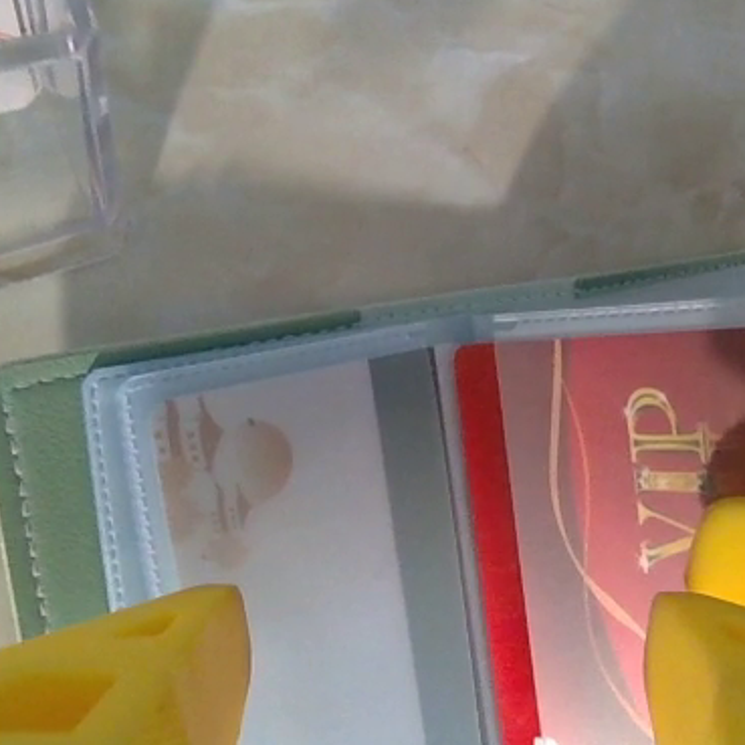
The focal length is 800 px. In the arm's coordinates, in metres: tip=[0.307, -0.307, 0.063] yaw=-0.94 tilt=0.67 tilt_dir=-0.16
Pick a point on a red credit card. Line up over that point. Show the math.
Red credit card: at (616, 517)
Where the gripper would land: (334, 555)
Error right in the image ≈ 0.033 m
Error up in the image ≈ 0.008 m
Image right, in the arm's axes = (cos(yaw), sin(yaw)) = (cos(-0.94), sin(-0.94)) = (0.590, -0.808)
Image up, in the arm's axes = (-sin(yaw), cos(yaw)) = (0.808, 0.590)
Move = error right · image right + error up · image up = 0.033 · (0.590, -0.808) + 0.008 · (0.808, 0.590) = (0.026, -0.022) m
New position = tip + move = (0.307, -0.307) + (0.026, -0.022) = (0.333, -0.329) m
Length of the move = √(0.026² + (-0.022)²) = 0.034 m
Lined up before the move (within 0.02 m)? 0.034 ≥ 0.02, so no
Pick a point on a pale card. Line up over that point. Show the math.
Pale card: at (263, 517)
Where the gripper would land: (334, 555)
Error right in the image ≈ -0.012 m
Error up in the image ≈ 0.007 m
Image right, in the arm's axes = (cos(yaw), sin(yaw)) = (cos(-0.94), sin(-0.94)) = (0.590, -0.808)
Image up, in the arm's axes = (-sin(yaw), cos(yaw)) = (0.808, 0.590)
Move = error right · image right + error up · image up = -0.012 · (0.590, -0.808) + 0.007 · (0.808, 0.590) = (-0.001, 0.014) m
New position = tip + move = (0.307, -0.307) + (-0.001, 0.014) = (0.306, -0.293) m
Length of the move = √((-0.001)² + 0.014²) = 0.014 m
Lined up before the move (within 0.02 m)? 0.014 < 0.02, so yes
